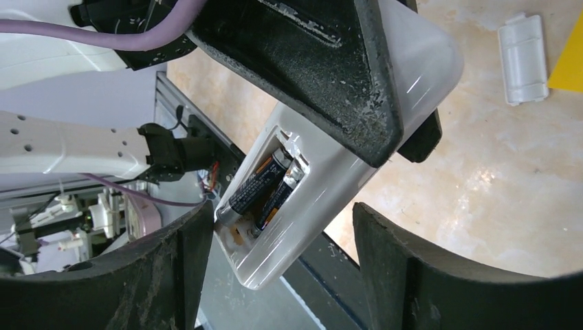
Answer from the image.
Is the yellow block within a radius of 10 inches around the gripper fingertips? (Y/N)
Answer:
Y
